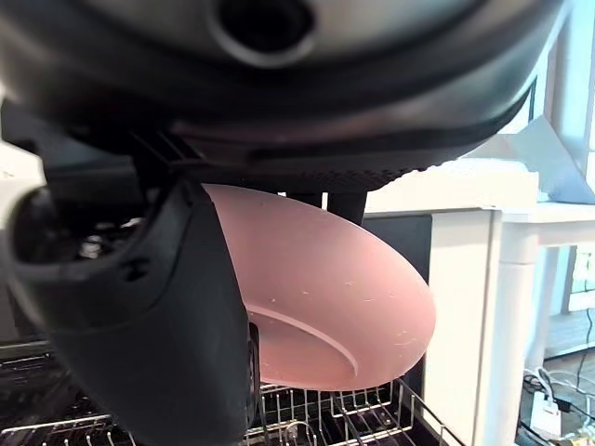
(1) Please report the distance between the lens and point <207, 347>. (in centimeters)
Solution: 6.4
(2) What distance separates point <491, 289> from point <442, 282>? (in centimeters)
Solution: 11.3
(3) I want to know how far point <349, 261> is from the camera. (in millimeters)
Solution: 97
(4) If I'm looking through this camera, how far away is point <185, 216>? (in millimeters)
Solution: 57
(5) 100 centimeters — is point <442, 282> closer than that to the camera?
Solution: yes
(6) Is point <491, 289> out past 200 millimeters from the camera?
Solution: yes
